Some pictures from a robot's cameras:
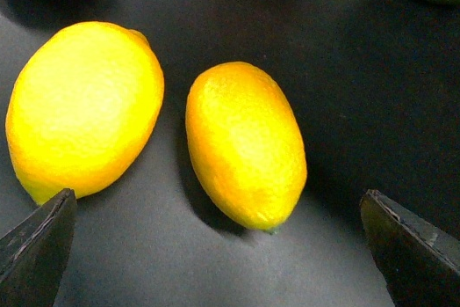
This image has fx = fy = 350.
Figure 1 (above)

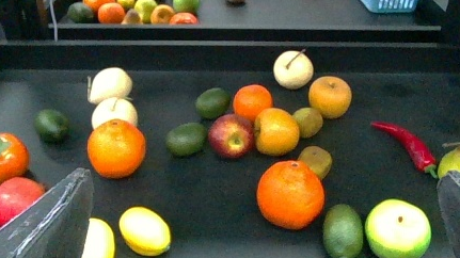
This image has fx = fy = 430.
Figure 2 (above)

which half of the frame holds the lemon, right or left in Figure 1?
left

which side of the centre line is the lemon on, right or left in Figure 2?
left

